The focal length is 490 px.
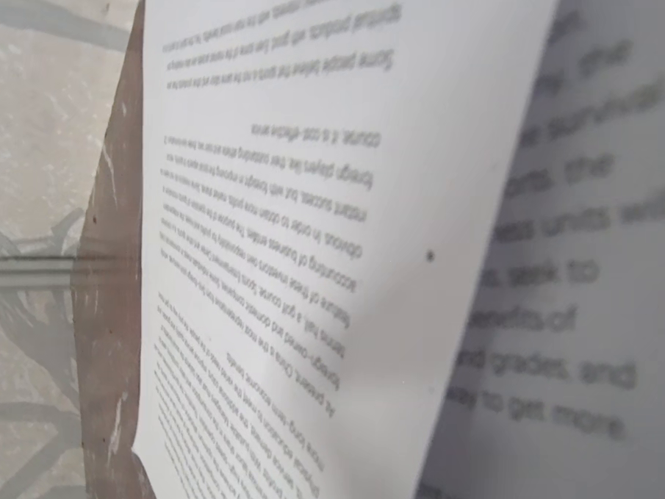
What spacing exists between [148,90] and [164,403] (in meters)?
0.14

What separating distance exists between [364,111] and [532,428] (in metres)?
0.06

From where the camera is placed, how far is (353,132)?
100 millimetres

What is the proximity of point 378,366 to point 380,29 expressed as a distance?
0.184 ft

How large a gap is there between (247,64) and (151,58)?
0.11 meters

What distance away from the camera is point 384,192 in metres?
0.09

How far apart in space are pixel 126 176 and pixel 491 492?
263mm

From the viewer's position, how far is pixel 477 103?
0.250 ft

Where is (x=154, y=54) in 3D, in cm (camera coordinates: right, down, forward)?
(-8.0, -8.0, 22.1)

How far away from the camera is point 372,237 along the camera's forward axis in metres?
0.10

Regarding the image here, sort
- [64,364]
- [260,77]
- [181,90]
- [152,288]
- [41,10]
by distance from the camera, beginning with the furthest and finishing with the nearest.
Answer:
[64,364]
[41,10]
[152,288]
[181,90]
[260,77]

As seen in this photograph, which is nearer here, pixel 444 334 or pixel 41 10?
pixel 444 334

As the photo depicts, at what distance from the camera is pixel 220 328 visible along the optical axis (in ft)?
0.52

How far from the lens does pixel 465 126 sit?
0.08 meters

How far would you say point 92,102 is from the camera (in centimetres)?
36.5

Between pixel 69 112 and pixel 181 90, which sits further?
pixel 69 112

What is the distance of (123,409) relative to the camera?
302 mm

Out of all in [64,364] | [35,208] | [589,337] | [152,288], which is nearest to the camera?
[589,337]

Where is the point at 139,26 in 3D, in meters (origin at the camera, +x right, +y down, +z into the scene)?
(-0.099, -0.105, 0.254)

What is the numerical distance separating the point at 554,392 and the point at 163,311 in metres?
0.18

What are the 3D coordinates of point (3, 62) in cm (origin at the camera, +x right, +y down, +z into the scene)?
(-21.5, -11.3, 31.2)

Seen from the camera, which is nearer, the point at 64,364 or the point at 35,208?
the point at 35,208

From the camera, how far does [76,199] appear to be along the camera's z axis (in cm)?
48.6
